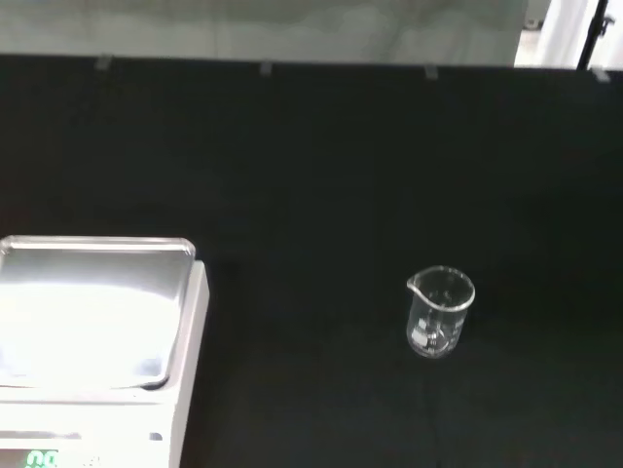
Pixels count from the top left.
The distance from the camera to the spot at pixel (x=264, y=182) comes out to 30.4 inches.
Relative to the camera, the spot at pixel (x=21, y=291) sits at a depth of 20.8 inches.
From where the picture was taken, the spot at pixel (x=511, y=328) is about 24.1 inches away.
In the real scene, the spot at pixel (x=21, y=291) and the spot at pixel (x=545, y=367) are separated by 19.3 inches, point to point.
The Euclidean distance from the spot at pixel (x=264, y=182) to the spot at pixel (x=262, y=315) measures 8.6 inches.
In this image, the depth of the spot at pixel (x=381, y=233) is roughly 27.9 inches.
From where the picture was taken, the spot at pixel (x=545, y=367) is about 22.8 inches away.
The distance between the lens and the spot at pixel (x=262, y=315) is 24.2 inches.
